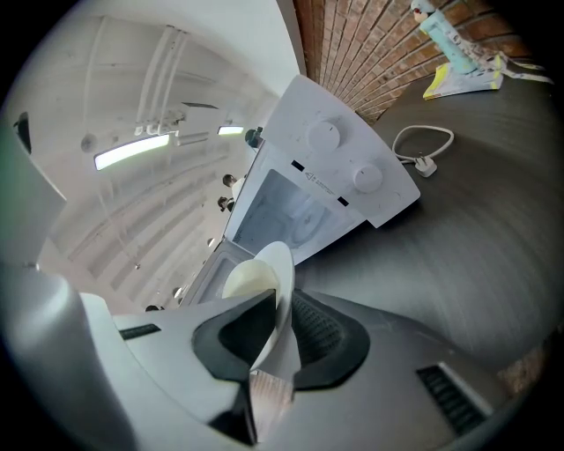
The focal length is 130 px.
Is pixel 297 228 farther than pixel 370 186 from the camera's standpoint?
Yes

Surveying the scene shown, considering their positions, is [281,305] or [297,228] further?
[297,228]

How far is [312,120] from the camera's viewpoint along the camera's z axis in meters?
0.13

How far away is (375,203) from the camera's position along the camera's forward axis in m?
0.18

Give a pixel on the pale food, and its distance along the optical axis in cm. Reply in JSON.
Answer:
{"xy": [248, 281], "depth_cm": 13.3}

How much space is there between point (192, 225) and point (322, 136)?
5.92m

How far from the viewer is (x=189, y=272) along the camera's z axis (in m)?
4.60

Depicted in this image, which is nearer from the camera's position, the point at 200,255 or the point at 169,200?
the point at 169,200

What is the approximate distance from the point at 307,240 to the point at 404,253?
24.6 cm

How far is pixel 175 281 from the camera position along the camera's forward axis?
4.23 meters

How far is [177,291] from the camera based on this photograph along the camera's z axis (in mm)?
4187

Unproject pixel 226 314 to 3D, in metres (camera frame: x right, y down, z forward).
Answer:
(-0.032, 0.050, 0.061)

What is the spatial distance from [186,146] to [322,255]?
4.01 m

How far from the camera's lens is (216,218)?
5063 millimetres

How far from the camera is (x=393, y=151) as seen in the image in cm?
26.8

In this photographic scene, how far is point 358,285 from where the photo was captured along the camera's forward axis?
0.20m

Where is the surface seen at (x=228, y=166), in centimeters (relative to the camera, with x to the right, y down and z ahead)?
(-222.6, -229.6, 487.6)

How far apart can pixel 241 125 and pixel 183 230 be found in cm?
434.1
